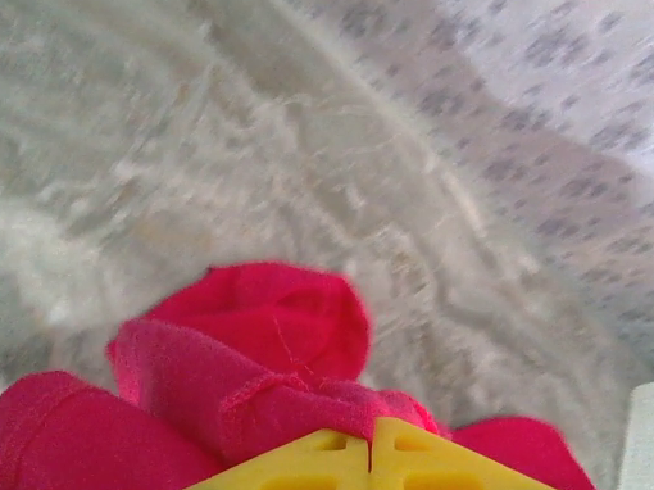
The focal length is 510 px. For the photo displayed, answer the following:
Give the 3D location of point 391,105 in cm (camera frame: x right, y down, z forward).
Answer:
(6.8, -14.5, 52.6)

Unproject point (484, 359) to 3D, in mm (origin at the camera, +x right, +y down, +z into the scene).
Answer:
(177, 129, 552)

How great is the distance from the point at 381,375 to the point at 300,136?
232mm

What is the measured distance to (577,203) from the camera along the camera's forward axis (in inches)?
22.04

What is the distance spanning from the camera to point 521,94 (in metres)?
0.468

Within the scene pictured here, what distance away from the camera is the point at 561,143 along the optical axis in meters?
0.495

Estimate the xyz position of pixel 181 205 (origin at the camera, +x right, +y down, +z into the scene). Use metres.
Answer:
(-0.108, -0.029, 0.386)

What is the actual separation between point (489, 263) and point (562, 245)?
13.3 cm

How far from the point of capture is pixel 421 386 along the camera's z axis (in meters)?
0.494

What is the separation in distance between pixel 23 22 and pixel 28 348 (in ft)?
0.693

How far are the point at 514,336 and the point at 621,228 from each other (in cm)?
17.7

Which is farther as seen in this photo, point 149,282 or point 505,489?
point 149,282

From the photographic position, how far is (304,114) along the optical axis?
46.1 cm

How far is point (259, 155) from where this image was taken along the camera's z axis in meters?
0.429

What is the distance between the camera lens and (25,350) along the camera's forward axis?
0.317 m

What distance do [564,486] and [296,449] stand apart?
1.805 feet

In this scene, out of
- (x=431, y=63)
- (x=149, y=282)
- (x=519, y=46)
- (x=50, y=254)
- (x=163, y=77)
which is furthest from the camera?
(x=431, y=63)

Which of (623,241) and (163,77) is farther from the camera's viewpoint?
(623,241)

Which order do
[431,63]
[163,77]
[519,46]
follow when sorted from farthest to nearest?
1. [431,63]
2. [519,46]
3. [163,77]

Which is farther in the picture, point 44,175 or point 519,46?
point 519,46

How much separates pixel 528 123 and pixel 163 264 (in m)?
0.369

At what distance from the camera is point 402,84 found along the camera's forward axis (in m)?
0.519

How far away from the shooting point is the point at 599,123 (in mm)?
456
